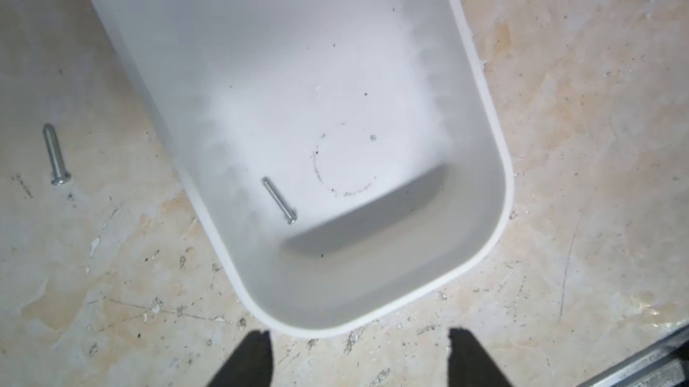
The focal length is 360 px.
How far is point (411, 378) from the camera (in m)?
0.273
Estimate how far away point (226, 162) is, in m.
0.238
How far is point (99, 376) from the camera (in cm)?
24.2
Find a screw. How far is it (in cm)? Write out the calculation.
Position in the image: (61, 175)
Endpoints: (51, 125), (61, 183)
Size in the image = sqrt((61 - 51)^2 + (183 - 125)^2) = 59 px
Physical size ≈ 3.5 cm
Distance = focal length * physical size / size in the image = 360 * 3.5 / 59 = 21.4 cm
